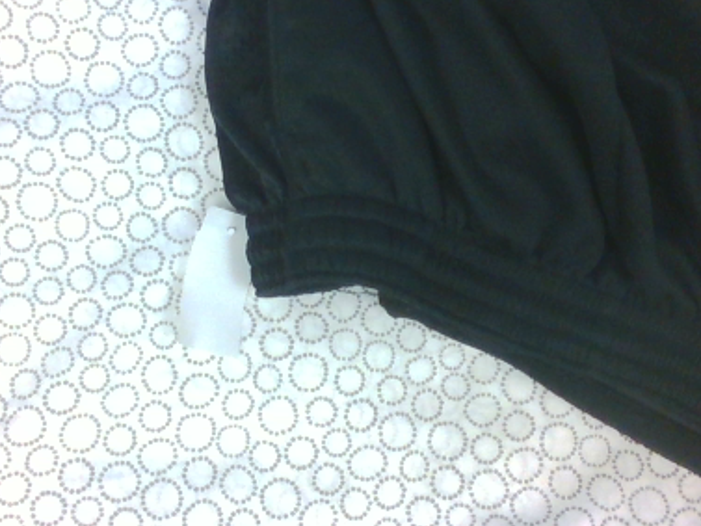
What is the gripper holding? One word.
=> Nothing
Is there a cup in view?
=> No, there is no cup in view.
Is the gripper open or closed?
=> The gripper can't be seen in this photo, so I can't tell.
what is distance of pixel (476, 361) to the camera
Answer in m.
=> 0.500 metres
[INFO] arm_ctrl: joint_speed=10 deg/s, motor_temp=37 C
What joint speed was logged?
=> 10 deg/s
